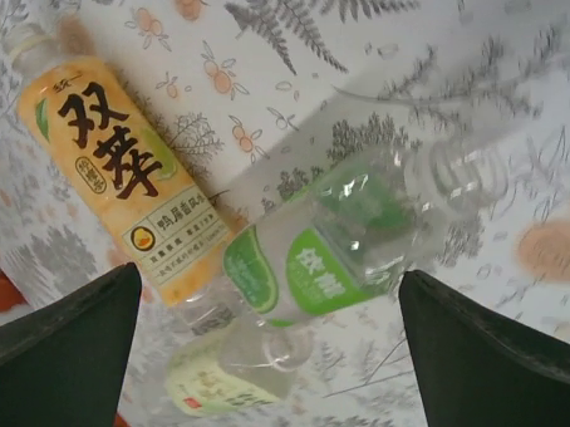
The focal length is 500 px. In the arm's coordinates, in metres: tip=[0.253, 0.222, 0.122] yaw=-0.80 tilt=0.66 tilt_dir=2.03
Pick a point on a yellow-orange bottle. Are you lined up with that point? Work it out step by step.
Yellow-orange bottle: pixel (117, 183)
Spot straight below the gripper: (418, 132)
Error right in the image: about -0.148 m
Error up in the image: about -0.057 m
Image right, in the arm's axes = (cos(yaw), sin(yaw)) = (cos(-0.80), sin(-0.80)) = (0.697, -0.717)
Image up, in the arm's axes = (-sin(yaw), cos(yaw)) = (0.717, 0.697)
Move = error right * image right + error up * image up = -0.148 * (0.697, -0.717) + (-0.057) * (0.717, 0.697) = (-0.144, 0.066) m
Goal = tip + move = (0.253, 0.222) + (-0.144, 0.066) = (0.109, 0.288) m
Distance to move = sqrt((-0.144)^2 + 0.066^2) = 0.158 m
Lined up (within 0.02 m)? 0.158 >= 0.02, so no
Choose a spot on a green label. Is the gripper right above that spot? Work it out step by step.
Green label: pixel (320, 281)
Spot straight below the gripper: (418, 132)
Error right in the image: about -0.011 m
Error up in the image: about -0.052 m
Image right, in the arm's axes = (cos(yaw), sin(yaw)) = (cos(-0.80), sin(-0.80)) = (0.697, -0.717)
Image up, in the arm's axes = (-sin(yaw), cos(yaw)) = (0.717, 0.697)
Move = error right * image right + error up * image up = -0.011 * (0.697, -0.717) + (-0.052) * (0.717, 0.697) = (-0.045, -0.028) m
Goal = tip + move = (0.253, 0.222) + (-0.045, -0.028) = (0.208, 0.194) m
Distance to move = sqrt((-0.045)^2 + (-0.028)^2) = 0.053 m
Lined up (within 0.02 m)? 0.053 >= 0.02, so no
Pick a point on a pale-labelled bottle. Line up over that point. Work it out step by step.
Pale-labelled bottle: pixel (227, 367)
Spot straight below the gripper: (418, 132)
Error right in the image: about -0.073 m
Error up in the image: about -0.173 m
Image right, in the arm's axes = (cos(yaw), sin(yaw)) = (cos(-0.80), sin(-0.80)) = (0.697, -0.717)
Image up, in the arm's axes = (-sin(yaw), cos(yaw)) = (0.717, 0.697)
Move = error right * image right + error up * image up = -0.073 * (0.697, -0.717) + (-0.173) * (0.717, 0.697) = (-0.175, -0.068) m
Goal = tip + move = (0.253, 0.222) + (-0.175, -0.068) = (0.078, 0.154) m
Distance to move = sqrt((-0.175)^2 + (-0.068)^2) = 0.188 m
Already lined up (within 0.02 m)? 0.188 >= 0.02, so no
